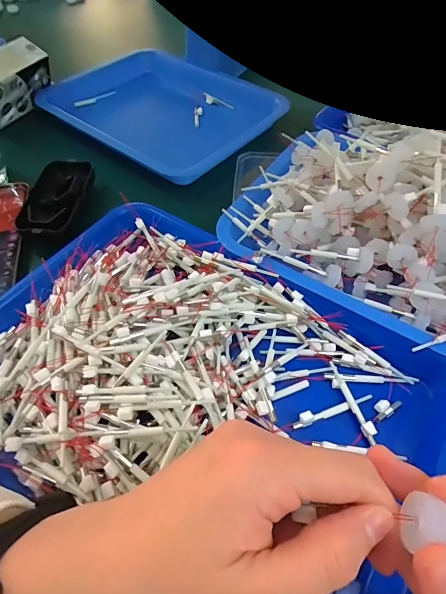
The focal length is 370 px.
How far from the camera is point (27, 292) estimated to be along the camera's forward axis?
293 millimetres

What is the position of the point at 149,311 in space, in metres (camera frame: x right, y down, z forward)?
(-0.053, 0.011, 0.269)

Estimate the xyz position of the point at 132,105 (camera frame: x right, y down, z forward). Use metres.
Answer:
(-0.131, -0.278, 0.536)

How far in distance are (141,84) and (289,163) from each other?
0.32 metres

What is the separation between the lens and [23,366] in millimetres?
252

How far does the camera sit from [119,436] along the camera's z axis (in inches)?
8.82

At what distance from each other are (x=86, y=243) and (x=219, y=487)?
0.26m

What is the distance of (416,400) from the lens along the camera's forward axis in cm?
26.8

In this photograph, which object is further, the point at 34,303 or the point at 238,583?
the point at 34,303

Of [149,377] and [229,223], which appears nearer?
[149,377]

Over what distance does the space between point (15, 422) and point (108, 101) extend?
46.9cm

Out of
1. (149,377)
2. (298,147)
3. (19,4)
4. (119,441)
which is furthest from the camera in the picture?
(19,4)

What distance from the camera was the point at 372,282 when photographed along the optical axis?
0.31 m

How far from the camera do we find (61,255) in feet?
1.02

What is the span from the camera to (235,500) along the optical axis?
4.85 inches

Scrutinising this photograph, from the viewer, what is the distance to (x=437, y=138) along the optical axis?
0.944 feet

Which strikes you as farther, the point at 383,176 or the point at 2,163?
the point at 2,163

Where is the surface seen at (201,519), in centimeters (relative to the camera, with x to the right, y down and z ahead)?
(-0.7, 7.5, 12.5)

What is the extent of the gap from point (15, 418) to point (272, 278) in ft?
0.69

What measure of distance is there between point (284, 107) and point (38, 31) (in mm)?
728

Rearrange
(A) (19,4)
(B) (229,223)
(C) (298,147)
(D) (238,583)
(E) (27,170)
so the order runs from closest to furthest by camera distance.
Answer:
(D) (238,583), (B) (229,223), (C) (298,147), (E) (27,170), (A) (19,4)

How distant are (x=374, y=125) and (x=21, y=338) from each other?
17.82 inches

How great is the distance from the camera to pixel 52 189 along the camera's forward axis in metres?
0.40
